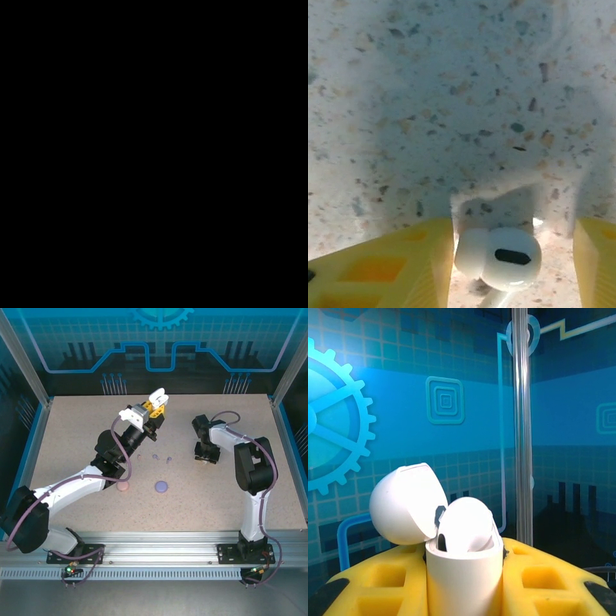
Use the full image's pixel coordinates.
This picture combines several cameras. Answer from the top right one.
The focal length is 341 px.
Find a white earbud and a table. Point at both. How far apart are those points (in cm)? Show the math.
White earbud: pixel (498, 258), depth ≈ 8.2 cm
Table: pixel (489, 27), depth ≈ 7.8 cm
Gap across the image ≈ 5.5 cm
Depth gap = 8.2 − 7.8 = 0.4 cm
Distance = √(gap across the image² + depth gap²) = √(5.5² + 0.4²) = 5.5 cm
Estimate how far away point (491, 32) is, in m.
0.078
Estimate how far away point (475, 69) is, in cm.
8.0
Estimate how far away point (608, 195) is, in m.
0.093
